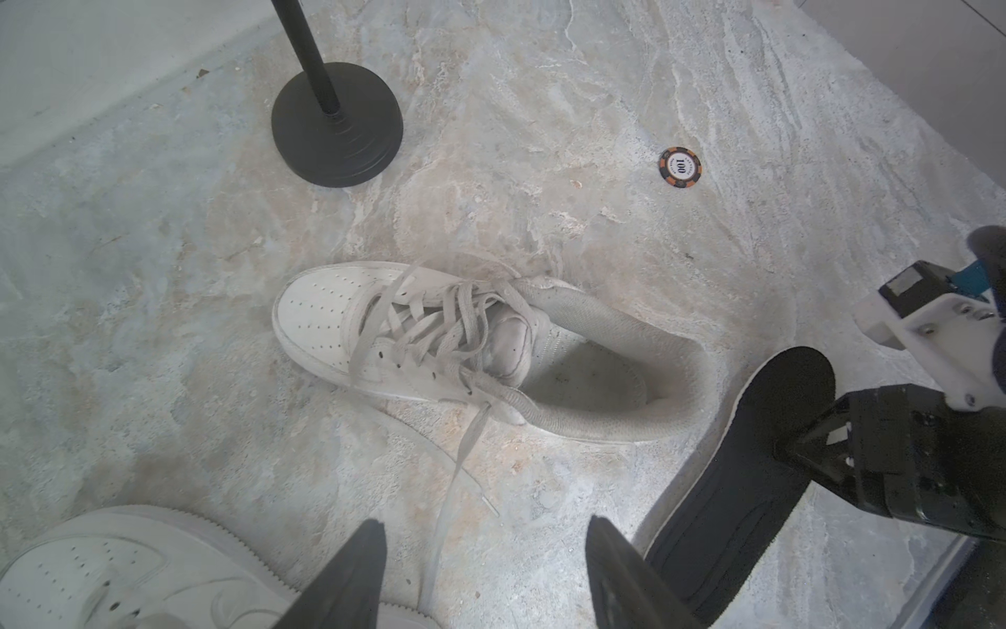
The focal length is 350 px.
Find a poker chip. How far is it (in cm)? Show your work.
Position in the image: (679, 162)
Edges: (661, 157), (700, 177)
Apparent size = sqrt((700 - 661)^2 + (177 - 157)^2) = 44 px
Physical size ≈ 4.1 cm
Distance = focal length * physical size / apparent size = 350 * 4.1 / 44 = 32.6 cm
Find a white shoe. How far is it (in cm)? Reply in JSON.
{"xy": [134, 566], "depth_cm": 20.5}
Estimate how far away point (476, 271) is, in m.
0.296
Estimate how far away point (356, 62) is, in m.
0.334
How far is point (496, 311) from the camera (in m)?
0.190
